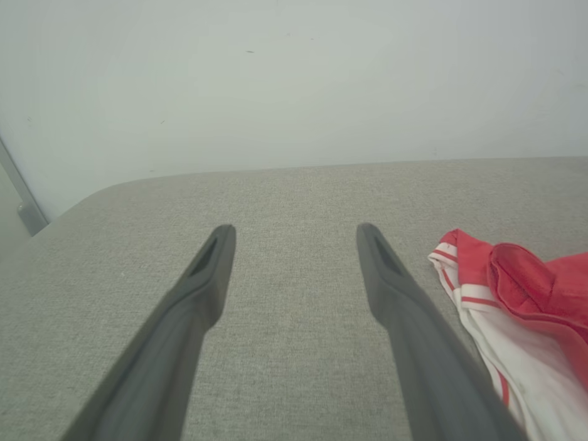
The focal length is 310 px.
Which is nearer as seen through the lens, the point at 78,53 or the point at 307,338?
the point at 307,338

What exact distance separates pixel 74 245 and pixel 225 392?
0.280 meters

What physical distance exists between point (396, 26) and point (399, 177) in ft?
1.039

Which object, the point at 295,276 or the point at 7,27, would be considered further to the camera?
the point at 7,27

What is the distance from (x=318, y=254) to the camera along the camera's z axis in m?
0.292

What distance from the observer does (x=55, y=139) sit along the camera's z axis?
0.708 m

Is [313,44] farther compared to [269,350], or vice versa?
[313,44]

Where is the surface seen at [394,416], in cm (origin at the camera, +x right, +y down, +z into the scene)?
(5.9, 11.5, 17.8)

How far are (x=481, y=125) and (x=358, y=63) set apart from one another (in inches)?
11.52

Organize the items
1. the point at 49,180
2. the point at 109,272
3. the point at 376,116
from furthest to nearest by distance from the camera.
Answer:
the point at 49,180, the point at 376,116, the point at 109,272

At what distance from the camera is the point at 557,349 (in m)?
0.180

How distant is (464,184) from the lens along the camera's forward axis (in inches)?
14.73

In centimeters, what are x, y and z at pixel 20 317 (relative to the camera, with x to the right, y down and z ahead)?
(-24.4, 8.6, 27.6)

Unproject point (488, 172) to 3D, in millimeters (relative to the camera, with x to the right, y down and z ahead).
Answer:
(264, -66, 401)

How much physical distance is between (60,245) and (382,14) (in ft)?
1.999

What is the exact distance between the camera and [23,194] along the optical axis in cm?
77.7

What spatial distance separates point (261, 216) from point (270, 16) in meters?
0.405

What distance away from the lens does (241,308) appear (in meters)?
0.249

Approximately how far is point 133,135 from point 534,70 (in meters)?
0.840

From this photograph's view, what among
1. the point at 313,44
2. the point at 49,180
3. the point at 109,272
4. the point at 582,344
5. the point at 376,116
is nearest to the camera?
the point at 582,344

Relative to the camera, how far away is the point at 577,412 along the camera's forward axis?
0.500 ft

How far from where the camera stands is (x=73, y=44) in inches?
23.24

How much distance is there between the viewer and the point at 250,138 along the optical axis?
2.199ft
